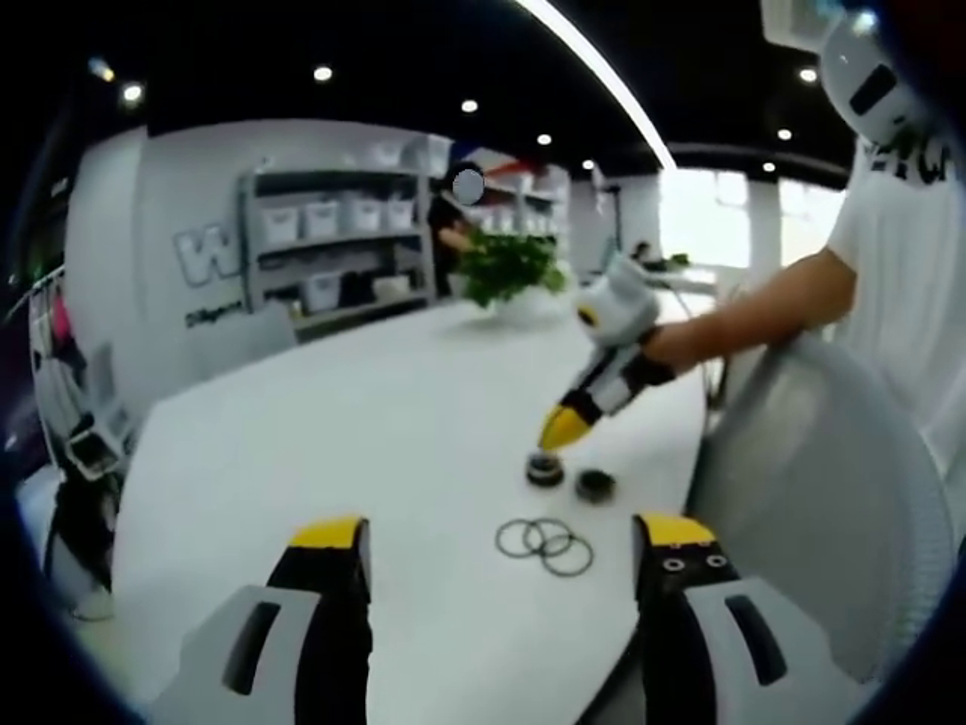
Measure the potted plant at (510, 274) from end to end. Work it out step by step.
True size ~ 32.6 cm
Edge pixels: (460, 272), (564, 278)
Size in pixels = sqrt((564 - 460)**2 + (278 - 272)**2) = 104 px
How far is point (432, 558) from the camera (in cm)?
24.2
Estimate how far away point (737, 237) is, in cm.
345.2
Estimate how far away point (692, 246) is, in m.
3.923
